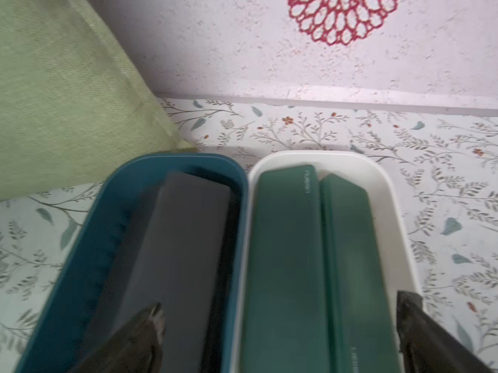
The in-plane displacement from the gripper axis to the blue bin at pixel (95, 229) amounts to 8.1 inches to the left and 3.1 inches down.
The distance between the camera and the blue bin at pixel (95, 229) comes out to 10.6 inches.
